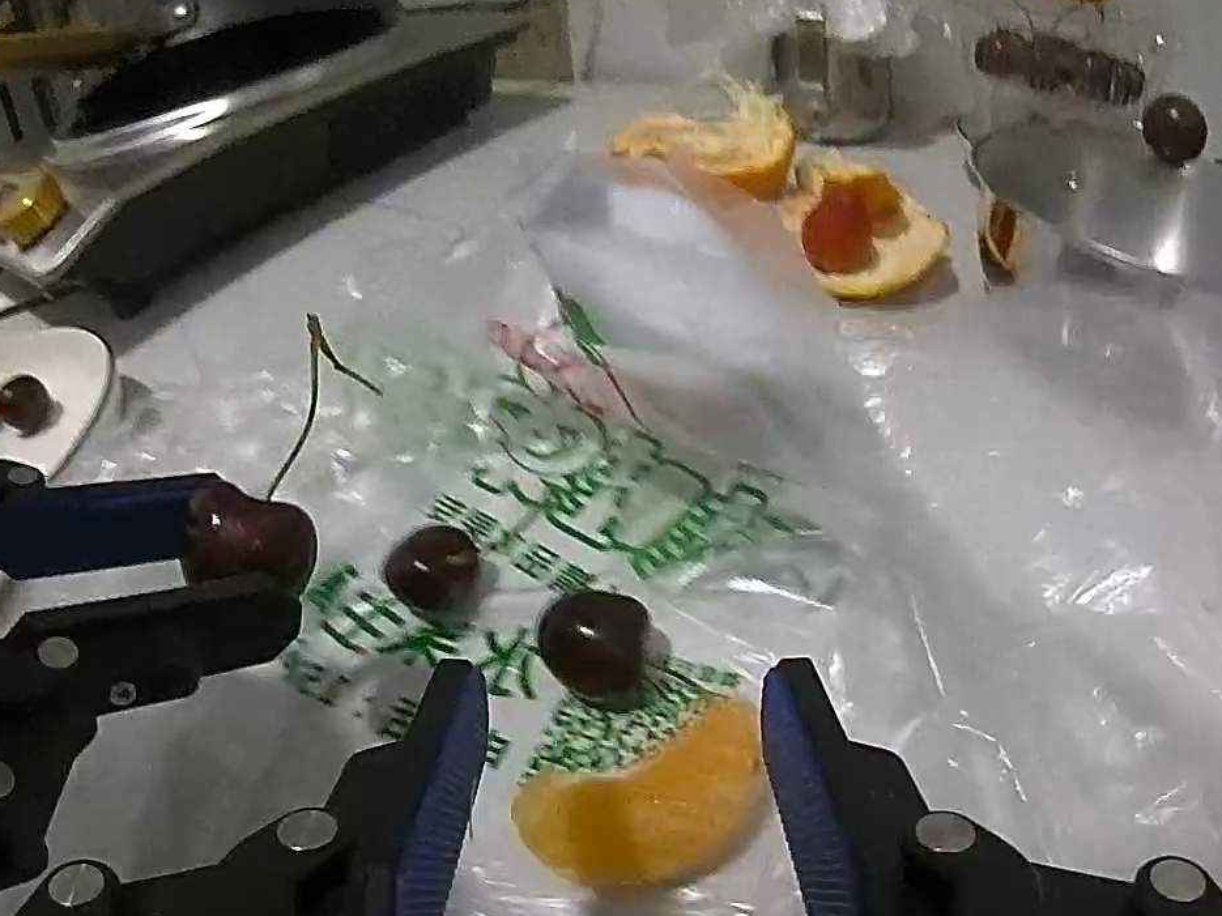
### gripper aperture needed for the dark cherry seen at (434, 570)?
Roughly 25 mm.

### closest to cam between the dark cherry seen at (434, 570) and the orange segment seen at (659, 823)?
The orange segment.

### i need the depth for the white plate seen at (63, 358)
Roughly 313 mm.

